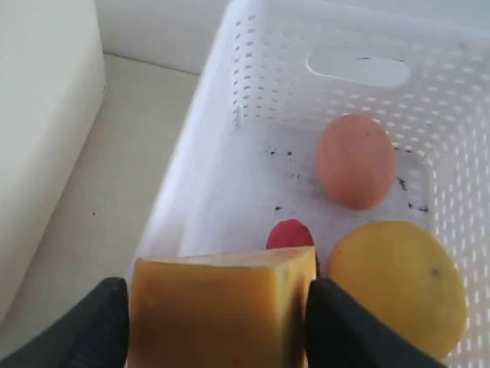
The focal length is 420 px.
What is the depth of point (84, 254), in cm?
23.1
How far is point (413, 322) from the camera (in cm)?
17.1
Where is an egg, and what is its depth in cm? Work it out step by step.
Location: (356, 155)
Edge pixels: (356, 114), (356, 209)
Apparent size = 209 - 114 = 95 px
Real size ~ 5.3 cm
Depth = focal length * real size / apparent size = 420 * 5.3 / 95 = 23.4 cm
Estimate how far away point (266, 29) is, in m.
0.221
